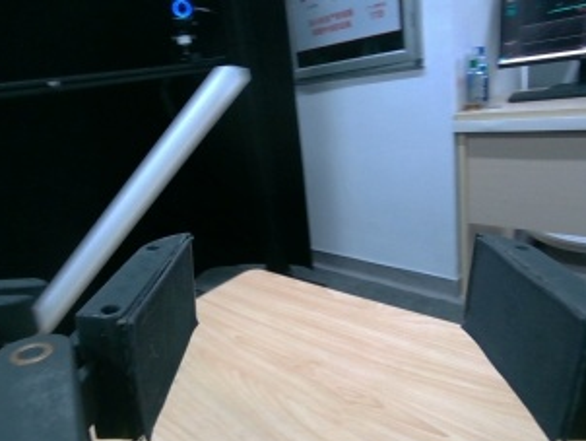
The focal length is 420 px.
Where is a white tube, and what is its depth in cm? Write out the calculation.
Location: (222, 86)
Endpoints: (37, 324), (237, 66)
Apparent size = √((237 − 37)² + (324 − 66)²) = 326 px
True size ≈ 17.2 cm
Distance from the camera = focal length × true size / apparent size = 420 × 17.2 / 326 = 22.2 cm
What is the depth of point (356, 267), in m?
2.127
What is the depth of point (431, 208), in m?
1.736
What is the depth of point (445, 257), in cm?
177.3
